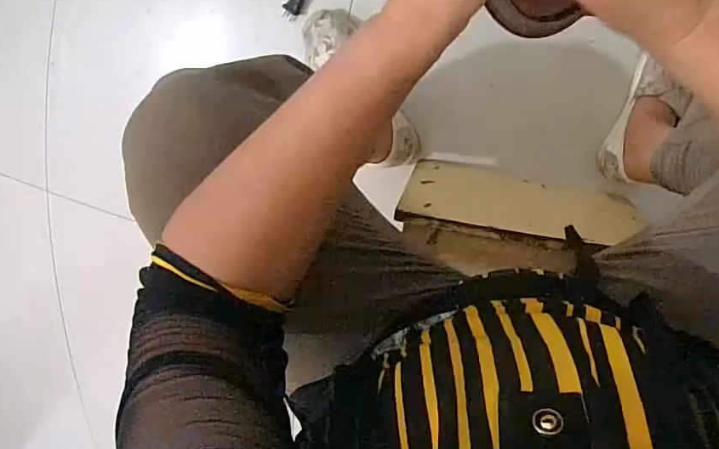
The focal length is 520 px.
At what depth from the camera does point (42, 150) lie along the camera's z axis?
34.97 inches

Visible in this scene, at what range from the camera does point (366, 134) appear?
0.266 m

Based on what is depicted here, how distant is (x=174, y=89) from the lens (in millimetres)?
345

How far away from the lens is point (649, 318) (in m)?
0.365

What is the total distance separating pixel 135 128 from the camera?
1.142 feet
